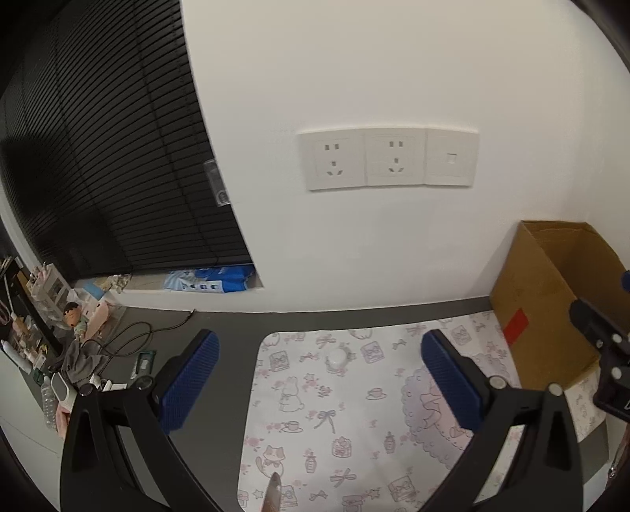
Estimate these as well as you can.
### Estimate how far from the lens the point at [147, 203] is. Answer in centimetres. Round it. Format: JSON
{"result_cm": 40}

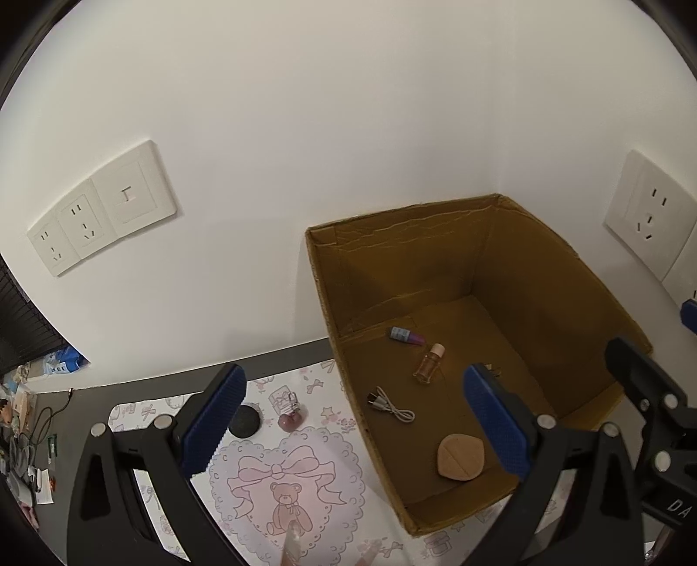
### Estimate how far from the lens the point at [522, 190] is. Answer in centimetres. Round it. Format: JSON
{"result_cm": 28}

